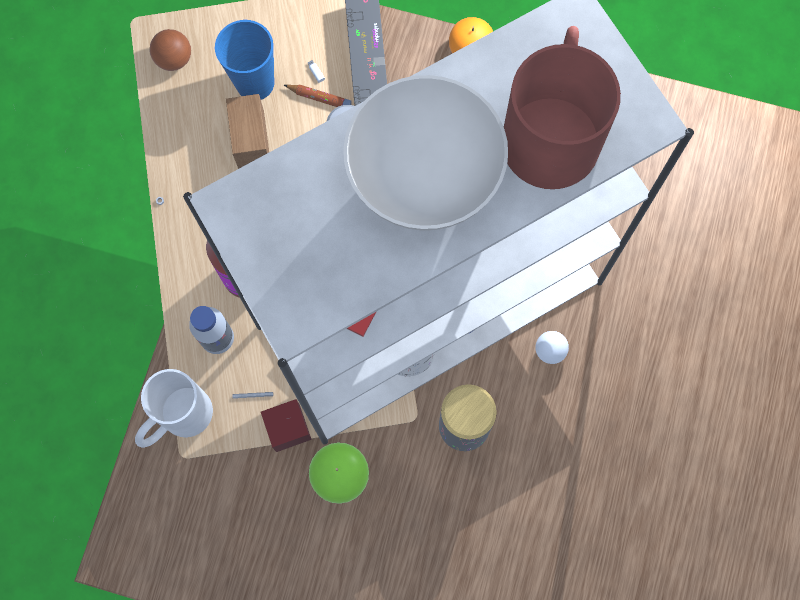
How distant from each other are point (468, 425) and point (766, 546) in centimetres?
42.0

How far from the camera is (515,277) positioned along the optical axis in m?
1.340

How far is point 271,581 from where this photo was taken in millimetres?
1426

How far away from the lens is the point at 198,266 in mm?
1528

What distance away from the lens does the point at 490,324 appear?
1.497 meters

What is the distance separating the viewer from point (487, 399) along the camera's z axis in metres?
1.358

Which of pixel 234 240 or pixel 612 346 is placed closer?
pixel 234 240

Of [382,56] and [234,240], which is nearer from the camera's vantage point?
[234,240]

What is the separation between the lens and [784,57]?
2.423 metres

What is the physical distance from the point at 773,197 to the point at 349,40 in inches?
24.32

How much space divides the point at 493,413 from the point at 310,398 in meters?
0.221

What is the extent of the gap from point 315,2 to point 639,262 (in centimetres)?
58.9

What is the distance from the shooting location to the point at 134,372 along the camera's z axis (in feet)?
7.420

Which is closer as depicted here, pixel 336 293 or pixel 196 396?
pixel 336 293

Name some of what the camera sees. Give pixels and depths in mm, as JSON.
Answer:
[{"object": "bowl", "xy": [425, 152], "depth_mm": 1021}, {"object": "cup", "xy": [247, 54], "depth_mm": 1568}]

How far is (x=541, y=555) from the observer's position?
1431mm

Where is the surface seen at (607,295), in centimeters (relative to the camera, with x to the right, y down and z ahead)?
(27.7, -0.6, 151.6)

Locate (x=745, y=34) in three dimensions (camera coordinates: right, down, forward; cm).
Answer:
(74.0, -56.9, 243.8)
